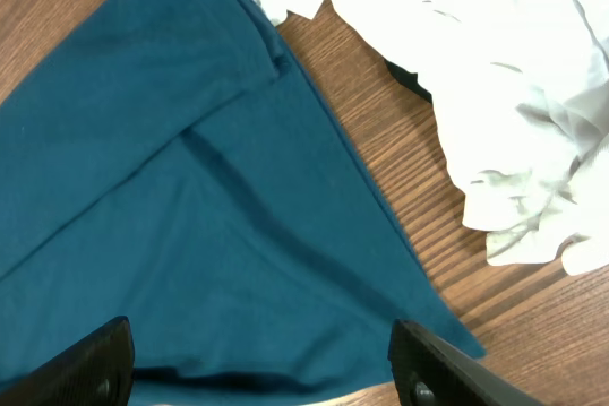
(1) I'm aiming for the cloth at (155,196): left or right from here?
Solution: It's left for the cloth at (155,196).
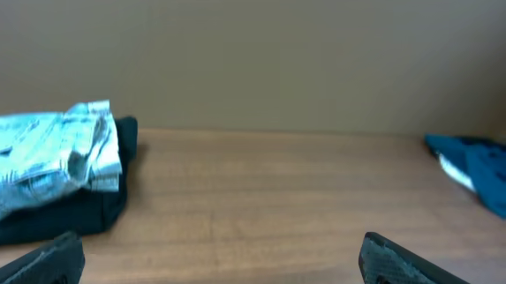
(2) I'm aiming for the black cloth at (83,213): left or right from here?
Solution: It's left for the black cloth at (83,213).
